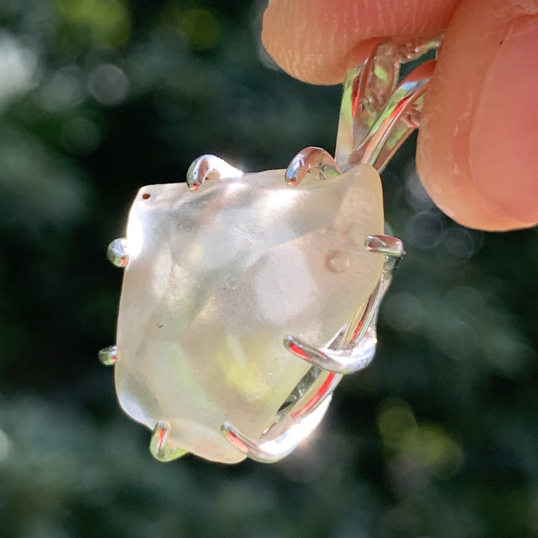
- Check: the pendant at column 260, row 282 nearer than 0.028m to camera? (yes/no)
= No
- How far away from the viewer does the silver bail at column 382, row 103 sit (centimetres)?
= 6.1
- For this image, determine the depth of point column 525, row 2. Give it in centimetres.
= 5.9
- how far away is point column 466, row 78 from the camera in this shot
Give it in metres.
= 0.061
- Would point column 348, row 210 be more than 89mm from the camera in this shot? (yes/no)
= No
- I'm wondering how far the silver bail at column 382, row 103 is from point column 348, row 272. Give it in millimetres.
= 14
